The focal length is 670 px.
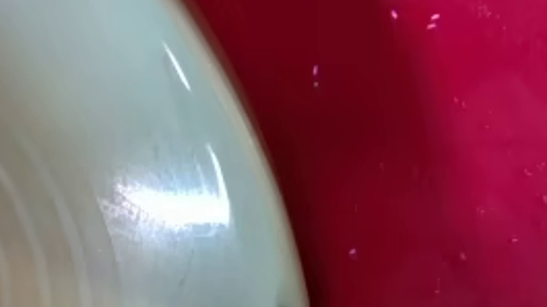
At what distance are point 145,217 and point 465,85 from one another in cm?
4.7

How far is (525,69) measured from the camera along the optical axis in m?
0.077

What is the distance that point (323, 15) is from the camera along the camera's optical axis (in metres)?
0.080

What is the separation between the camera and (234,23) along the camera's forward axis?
83mm

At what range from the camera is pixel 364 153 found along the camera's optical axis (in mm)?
87

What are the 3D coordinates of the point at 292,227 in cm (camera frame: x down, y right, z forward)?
(1.0, 0.3, 9.4)

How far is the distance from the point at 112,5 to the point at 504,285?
64mm

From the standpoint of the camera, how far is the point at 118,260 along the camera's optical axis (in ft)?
0.331

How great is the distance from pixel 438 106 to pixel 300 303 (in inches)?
1.31

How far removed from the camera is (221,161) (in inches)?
3.48

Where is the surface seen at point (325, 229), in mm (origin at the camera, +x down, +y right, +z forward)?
(10, 7, 94)

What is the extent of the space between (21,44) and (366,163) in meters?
0.048

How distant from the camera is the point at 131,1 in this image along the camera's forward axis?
8.2 cm

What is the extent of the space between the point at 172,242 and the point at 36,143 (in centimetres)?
2.4

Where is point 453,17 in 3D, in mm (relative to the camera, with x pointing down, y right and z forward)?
(-16, 21, 76)

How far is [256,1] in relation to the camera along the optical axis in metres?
0.081

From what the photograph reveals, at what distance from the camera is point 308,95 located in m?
0.086
